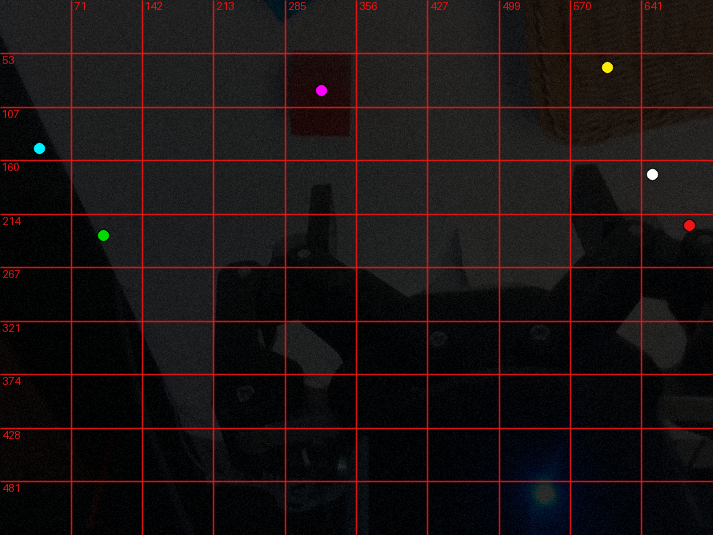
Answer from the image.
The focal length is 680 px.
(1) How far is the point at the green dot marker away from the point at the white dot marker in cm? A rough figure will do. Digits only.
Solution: 55
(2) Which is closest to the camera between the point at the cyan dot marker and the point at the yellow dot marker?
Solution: point at the yellow dot marker
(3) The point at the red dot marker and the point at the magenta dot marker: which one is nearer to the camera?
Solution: point at the magenta dot marker
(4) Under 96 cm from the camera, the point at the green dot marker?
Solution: yes
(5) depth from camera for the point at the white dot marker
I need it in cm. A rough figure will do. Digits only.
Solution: 65
